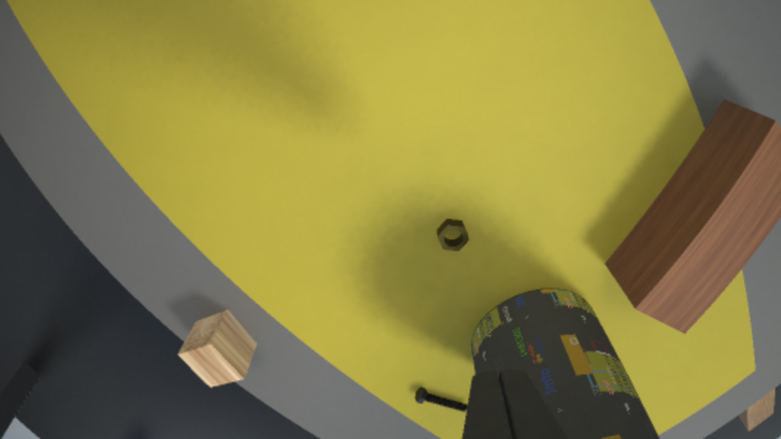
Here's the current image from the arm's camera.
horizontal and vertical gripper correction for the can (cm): right: 4.0, then down: 4.2
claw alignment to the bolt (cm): left: 1.3, then down: 12.4
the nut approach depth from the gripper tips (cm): 9.1
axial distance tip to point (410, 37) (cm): 9.0
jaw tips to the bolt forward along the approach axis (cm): 9.3
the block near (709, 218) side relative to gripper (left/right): right
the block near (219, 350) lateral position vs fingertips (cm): left: 13.0
